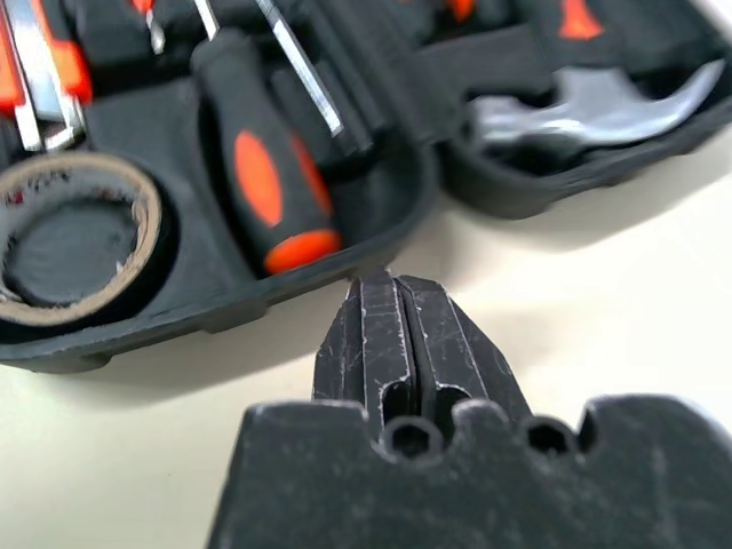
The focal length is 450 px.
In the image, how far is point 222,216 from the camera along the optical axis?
133mm

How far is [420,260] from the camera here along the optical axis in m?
0.153

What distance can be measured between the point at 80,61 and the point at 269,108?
6.7 centimetres

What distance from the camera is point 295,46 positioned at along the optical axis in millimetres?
169

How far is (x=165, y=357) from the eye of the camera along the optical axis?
13.3cm

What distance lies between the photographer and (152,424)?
0.125 m

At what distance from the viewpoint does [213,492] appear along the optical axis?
120mm

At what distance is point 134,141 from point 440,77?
10.6 cm

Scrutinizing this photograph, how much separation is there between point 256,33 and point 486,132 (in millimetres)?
94

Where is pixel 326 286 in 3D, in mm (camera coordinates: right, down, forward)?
(-11, 4, 143)

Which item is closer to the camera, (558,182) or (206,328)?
(206,328)

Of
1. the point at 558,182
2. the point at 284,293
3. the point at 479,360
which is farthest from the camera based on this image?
the point at 558,182

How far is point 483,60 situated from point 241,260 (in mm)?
118

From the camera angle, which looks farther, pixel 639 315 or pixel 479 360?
pixel 639 315

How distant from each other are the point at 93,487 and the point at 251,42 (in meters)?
0.153

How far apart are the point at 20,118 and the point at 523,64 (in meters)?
0.174

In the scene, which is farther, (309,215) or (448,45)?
(448,45)

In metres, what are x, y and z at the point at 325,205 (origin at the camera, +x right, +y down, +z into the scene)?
(-0.011, -0.021, 0.141)

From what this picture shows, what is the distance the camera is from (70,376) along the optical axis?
12.8cm

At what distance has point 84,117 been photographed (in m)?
0.144

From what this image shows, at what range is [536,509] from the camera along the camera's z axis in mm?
42

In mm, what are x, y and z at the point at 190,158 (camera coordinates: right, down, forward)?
(-52, -35, 139)

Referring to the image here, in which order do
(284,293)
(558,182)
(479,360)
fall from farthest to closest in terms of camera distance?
(558,182) → (284,293) → (479,360)
